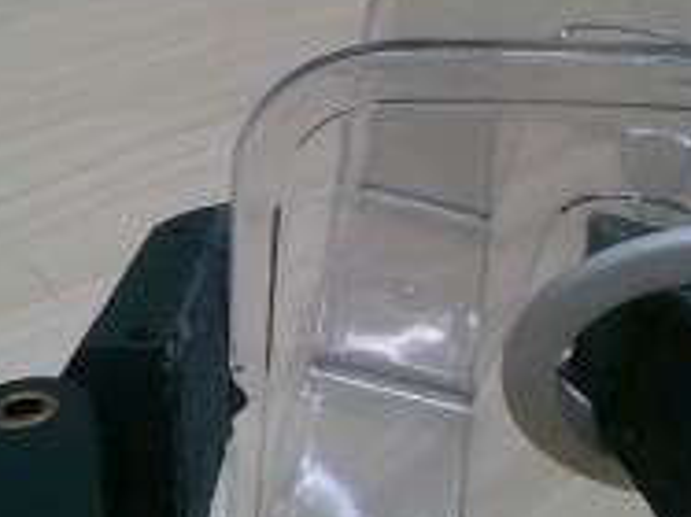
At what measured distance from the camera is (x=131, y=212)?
10.54 inches

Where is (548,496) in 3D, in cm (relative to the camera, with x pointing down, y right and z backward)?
(6.0, 5.1, -20.5)

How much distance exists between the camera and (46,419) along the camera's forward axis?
66 millimetres

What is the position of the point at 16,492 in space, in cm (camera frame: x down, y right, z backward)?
(1.6, -2.3, -5.7)

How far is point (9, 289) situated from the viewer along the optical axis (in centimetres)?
23.8

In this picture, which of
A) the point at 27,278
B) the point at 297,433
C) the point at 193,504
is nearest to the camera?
the point at 193,504

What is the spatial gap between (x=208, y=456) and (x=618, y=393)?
46mm

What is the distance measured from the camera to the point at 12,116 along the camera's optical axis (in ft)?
0.991

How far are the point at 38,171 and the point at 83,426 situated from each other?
23.6 cm

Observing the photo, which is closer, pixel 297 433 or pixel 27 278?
pixel 297 433

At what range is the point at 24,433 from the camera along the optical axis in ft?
0.208

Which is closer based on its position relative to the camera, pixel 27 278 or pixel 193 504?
pixel 193 504

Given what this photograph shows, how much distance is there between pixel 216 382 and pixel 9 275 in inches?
7.01

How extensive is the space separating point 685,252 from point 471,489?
0.446ft

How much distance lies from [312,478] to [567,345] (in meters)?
0.124

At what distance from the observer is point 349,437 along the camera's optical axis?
210 mm

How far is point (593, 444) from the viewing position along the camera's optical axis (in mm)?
96

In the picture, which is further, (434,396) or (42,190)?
(42,190)

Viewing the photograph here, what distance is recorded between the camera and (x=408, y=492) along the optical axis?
200mm

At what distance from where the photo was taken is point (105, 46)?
347 millimetres

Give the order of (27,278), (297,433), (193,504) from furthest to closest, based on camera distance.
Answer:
(27,278) → (297,433) → (193,504)

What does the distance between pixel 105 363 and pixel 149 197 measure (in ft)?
0.693

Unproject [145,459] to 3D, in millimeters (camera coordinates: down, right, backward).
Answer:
(18, -18, -74)
